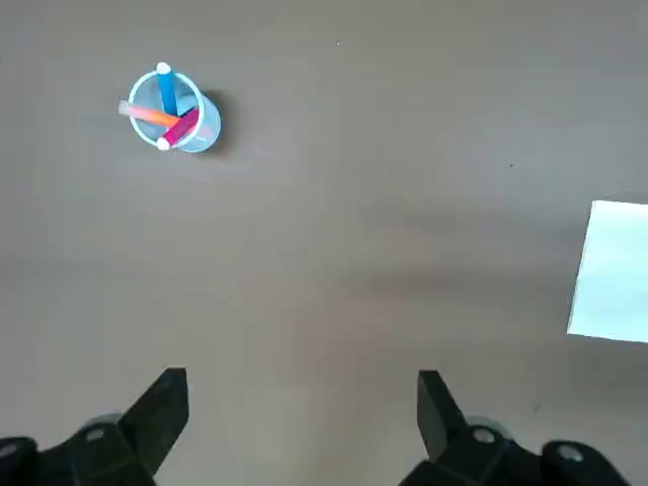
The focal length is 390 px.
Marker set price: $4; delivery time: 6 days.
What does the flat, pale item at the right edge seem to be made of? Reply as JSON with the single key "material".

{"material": "paper"}

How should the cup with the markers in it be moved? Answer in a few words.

Keep it upright, grip gently

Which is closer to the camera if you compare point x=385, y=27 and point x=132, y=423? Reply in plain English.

Of point x=385, y=27 and point x=132, y=423, nearest the camera position is point x=132, y=423.

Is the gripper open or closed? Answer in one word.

Open

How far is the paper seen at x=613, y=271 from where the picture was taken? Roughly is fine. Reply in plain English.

In camera coordinates, the paper seen at x=613, y=271 has a depth of 596 millimeters.

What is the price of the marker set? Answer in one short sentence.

The marker set costs $4.

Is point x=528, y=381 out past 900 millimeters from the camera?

No.

